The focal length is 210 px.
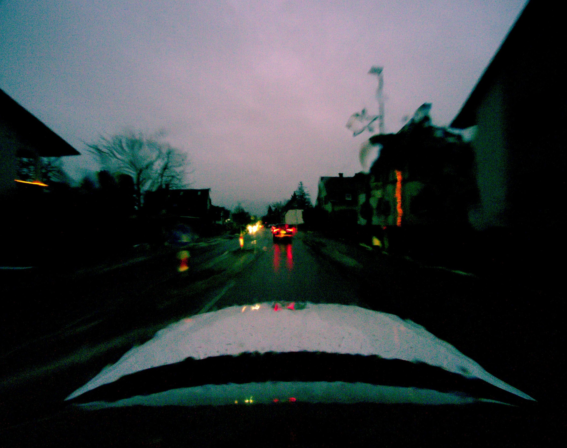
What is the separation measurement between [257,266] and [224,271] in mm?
1471

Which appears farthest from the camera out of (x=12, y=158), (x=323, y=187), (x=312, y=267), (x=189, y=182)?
(x=323, y=187)

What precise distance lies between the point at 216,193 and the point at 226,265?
3446 mm

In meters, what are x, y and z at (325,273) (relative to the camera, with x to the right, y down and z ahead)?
(1.19, 1.57, 6.65)

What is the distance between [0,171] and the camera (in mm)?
11831

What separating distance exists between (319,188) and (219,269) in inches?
1494

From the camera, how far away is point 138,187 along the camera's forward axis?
20766 mm

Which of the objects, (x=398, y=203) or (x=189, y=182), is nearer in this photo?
(x=398, y=203)

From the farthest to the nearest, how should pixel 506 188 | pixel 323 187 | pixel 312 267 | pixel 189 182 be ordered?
pixel 323 187, pixel 189 182, pixel 506 188, pixel 312 267

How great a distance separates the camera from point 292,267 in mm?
7497

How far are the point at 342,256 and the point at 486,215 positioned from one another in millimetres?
6908

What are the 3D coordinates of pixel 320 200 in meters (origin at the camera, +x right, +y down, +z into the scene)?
(6.76, -4.60, 43.42)

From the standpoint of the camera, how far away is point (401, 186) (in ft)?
55.7

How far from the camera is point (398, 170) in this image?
16968 mm

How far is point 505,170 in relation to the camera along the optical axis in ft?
29.3

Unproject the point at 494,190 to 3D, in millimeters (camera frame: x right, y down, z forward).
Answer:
(9174, -1423, 9406)

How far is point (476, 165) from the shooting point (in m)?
10.2

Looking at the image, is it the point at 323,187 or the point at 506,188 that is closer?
the point at 506,188

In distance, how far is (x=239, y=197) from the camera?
11973 millimetres

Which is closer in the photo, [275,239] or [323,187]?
[275,239]

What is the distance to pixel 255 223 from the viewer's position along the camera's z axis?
39.7 ft

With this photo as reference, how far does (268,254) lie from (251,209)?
9.37ft

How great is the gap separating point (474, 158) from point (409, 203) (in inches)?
273
